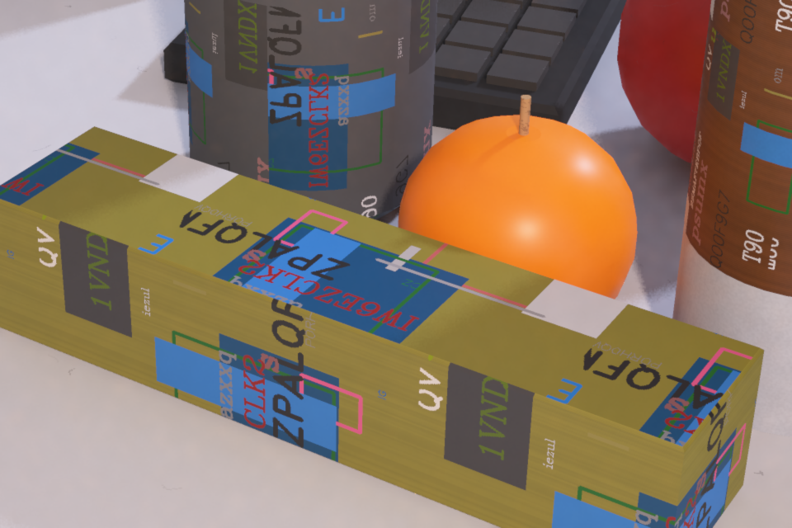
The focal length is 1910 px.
Query: Report the point-to-point distance between the spot at pixel [712, 98] and the spot at pixel [388, 178]. Answer in inches. Leave out the unit.
Result: 4.8
Query: Need the closer of the spot at pixel [760, 322] and the spot at pixel [672, 202] to the camera.
Result: spot at pixel [760, 322]
Query: In this picture, how far from the camera is the spot at pixel [166, 137]? Answer in inches. Leave out the unit.
Result: 23.1
Query: Straight-line distance, the spot at pixel [760, 322] to the spot at pixel [166, 137]? Answer in inches. Leave out the unit.
Result: 8.4
